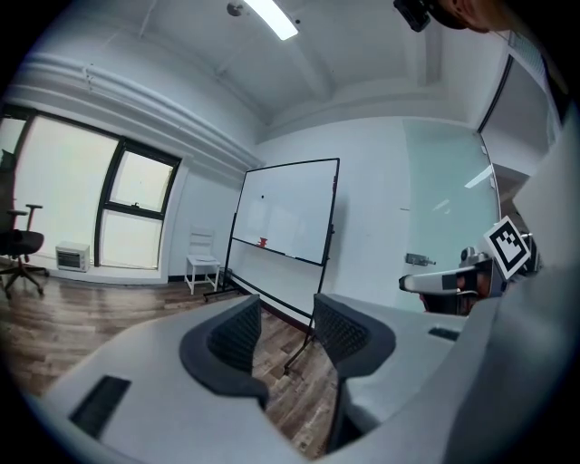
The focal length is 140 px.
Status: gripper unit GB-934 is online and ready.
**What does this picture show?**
A fisheye view past two dark gripper fingers shows a room with a wood-look floor, a whiteboard on a stand, a white chair and windows on the left.

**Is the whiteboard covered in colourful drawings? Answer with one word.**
No

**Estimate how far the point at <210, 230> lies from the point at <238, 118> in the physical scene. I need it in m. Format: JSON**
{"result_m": 1.98}

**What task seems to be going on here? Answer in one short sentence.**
A gripper is being held open in a room, with nothing between its fingers, so no specific task is clear.

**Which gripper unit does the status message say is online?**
Unit GB-934

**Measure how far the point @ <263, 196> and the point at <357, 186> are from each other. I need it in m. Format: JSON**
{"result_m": 1.01}

